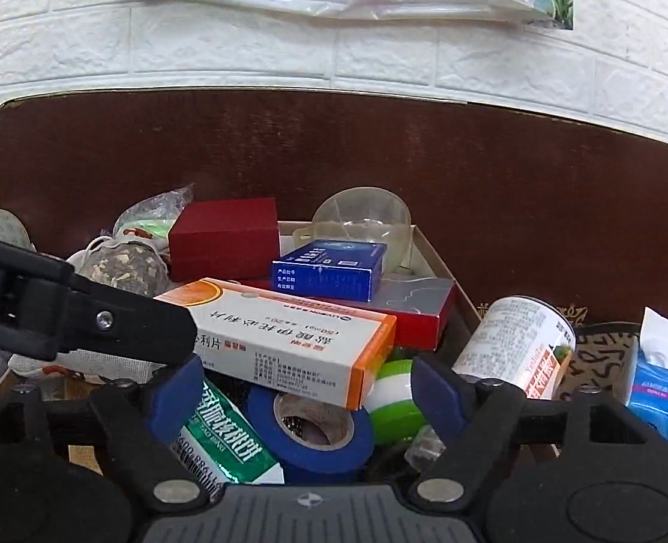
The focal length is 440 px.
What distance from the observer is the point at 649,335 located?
309 millimetres

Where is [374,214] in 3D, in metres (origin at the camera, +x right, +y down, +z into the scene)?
(0.034, -0.047, 0.369)

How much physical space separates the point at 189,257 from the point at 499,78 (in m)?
0.356

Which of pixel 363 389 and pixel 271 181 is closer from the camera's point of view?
pixel 363 389

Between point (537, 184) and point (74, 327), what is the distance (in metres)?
0.440

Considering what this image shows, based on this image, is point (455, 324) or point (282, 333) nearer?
point (282, 333)

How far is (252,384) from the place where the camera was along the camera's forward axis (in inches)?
7.36

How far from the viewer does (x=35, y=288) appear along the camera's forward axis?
0.245 feet

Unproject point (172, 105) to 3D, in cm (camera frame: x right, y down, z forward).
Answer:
(-15.0, -15.5, 38.1)

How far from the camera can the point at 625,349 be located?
43.4cm

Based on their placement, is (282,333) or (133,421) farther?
(282,333)

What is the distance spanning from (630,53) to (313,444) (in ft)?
1.795

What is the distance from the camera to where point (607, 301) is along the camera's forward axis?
47.8cm

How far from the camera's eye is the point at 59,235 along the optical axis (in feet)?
1.382

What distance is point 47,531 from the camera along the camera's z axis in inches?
1.65

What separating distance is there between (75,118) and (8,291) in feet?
1.296

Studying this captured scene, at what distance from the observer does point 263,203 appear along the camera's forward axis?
328mm

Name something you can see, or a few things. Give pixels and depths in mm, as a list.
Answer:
- labelled bottle (520, 345): 176 mm
- brown board (358, 164): 411 mm
- cardboard box (436, 264): 360 mm
- green sachet (225, 441): 151 mm
